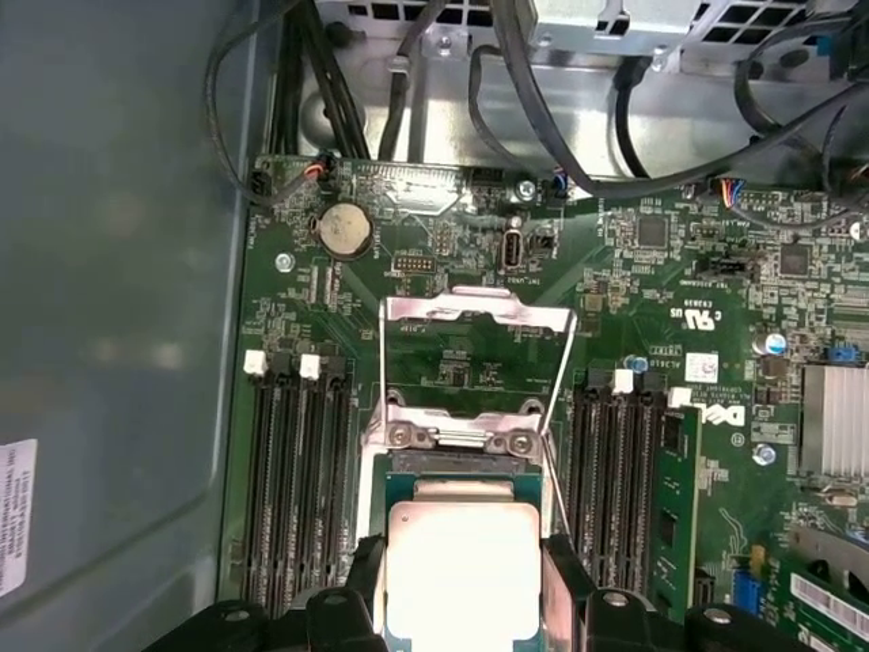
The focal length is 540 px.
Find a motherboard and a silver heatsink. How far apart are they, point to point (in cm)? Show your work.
Motherboard: at (708, 360), depth ≈ 21.3 cm
Silver heatsink: at (834, 390), depth ≈ 20.5 cm
Gap in the image plane ≈ 4.7 cm
Depth gap = 21.3 - 20.5 = 0.8 cm
Distance = sqrt(gap in the image plane^2 + depth gap^2) = sqrt(4.7^2 + 0.8^2) = 4.8 cm
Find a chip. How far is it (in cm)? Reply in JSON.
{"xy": [649, 227], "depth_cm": 21.6}
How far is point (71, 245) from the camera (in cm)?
11.6
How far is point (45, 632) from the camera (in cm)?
11.7
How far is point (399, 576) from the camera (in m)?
0.148
